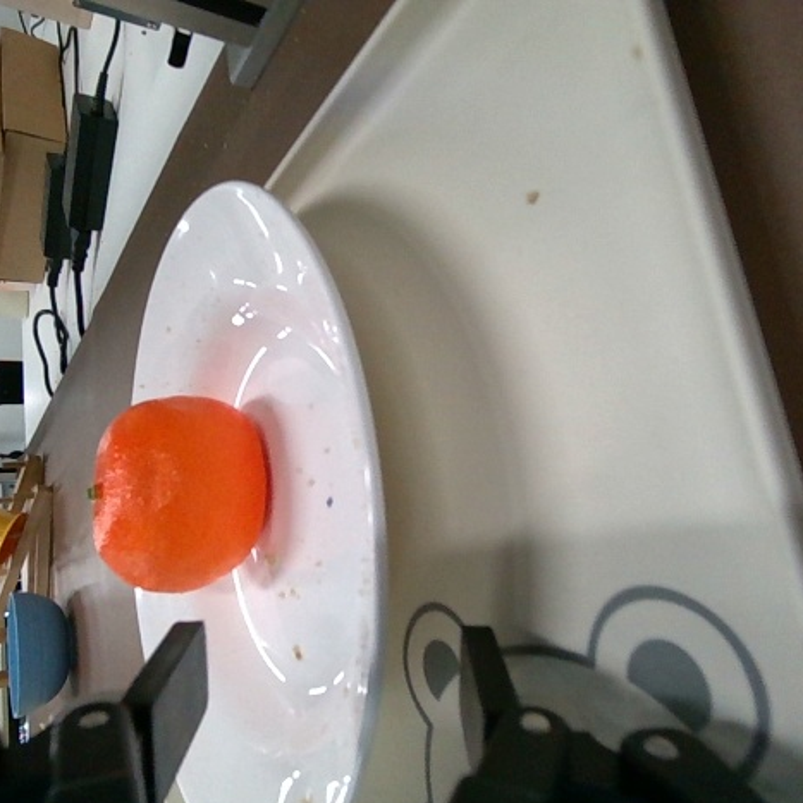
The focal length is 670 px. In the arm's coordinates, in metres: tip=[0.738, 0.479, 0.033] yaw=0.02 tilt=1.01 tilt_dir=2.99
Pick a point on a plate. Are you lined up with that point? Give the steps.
Plate: at (246, 327)
Where the gripper would land, going straight down: (432, 636)
Offset right in the picture ≈ -0.101 m
Offset up in the picture ≈ 0.097 m
Picture right, in the arm's axes = (cos(yaw), sin(yaw)) = (cos(0.02), sin(0.02)) = (1.000, 0.020)
Picture up, in the arm's axes = (-sin(yaw), cos(yaw)) = (-0.020, 1.000)
Move = offset right × picture right + offset up × picture up = -0.101 × (1.000, 0.020) + 0.097 × (-0.020, 1.000) = (-0.103, 0.095) m
Goal = tip + move = (0.738, 0.479) + (-0.103, 0.095) = (0.635, 0.574) m
Distance to move = √((-0.103)² + 0.095²) = 0.140 m
Lined up (within 0.02 m)? 0.140 ≥ 0.02, so no
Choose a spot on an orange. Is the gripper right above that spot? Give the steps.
Orange: at (181, 463)
Where the gripper would land, going straight down: (432, 636)
Offset right in the picture ≈ -0.087 m
Offset up in the picture ≈ 0.046 m
Picture right, in the arm's axes = (cos(yaw), sin(yaw)) = (cos(0.02), sin(0.02)) = (1.000, 0.020)
Picture up, in the arm's axes = (-sin(yaw), cos(yaw)) = (-0.020, 1.000)
Move = offset right × picture right + offset up × picture up = -0.087 × (1.000, 0.020) + 0.046 × (-0.020, 1.000) = (-0.088, 0.044) m
Goal = tip + move = (0.738, 0.479) + (-0.088, 0.044) = (0.650, 0.523) m
Distance to move = √((-0.088)² + 0.044²) = 0.098 m
Lined up (within 0.02 m)? 0.098 ≥ 0.02, so no
